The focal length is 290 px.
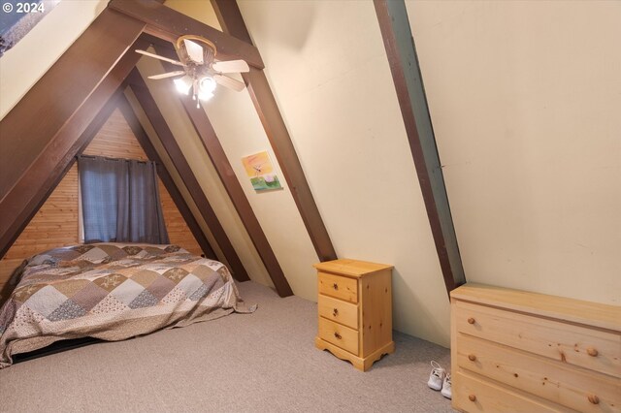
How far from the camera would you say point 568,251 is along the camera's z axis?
4.49ft

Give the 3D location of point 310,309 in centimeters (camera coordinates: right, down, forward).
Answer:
(1, 110, 311)

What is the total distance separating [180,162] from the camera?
378 cm

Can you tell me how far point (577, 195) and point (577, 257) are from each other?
1.01ft

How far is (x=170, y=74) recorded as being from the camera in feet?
6.01

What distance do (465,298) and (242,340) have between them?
1.78 metres

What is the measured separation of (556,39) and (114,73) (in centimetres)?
284

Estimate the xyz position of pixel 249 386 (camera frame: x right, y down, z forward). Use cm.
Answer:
(-38, 112, 182)

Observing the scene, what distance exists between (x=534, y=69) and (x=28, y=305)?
140 inches

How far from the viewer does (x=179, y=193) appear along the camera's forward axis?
16.1 feet

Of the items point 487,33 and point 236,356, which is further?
point 236,356

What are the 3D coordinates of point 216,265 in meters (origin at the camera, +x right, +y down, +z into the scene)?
(-1.03, 0.64, 3.20)

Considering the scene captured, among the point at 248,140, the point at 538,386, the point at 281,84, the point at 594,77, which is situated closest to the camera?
the point at 594,77

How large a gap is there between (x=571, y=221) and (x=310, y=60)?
1.61 metres

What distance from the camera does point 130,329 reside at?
2578 millimetres

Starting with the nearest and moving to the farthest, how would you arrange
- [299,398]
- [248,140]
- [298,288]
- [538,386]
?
[538,386] < [299,398] < [248,140] < [298,288]

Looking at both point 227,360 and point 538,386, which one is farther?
point 227,360

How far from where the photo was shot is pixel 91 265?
3.55 meters

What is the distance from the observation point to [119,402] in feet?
5.55

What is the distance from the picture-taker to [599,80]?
1064mm

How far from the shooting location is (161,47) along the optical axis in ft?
8.37

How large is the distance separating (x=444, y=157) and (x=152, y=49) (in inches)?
123

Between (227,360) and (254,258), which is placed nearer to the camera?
(227,360)
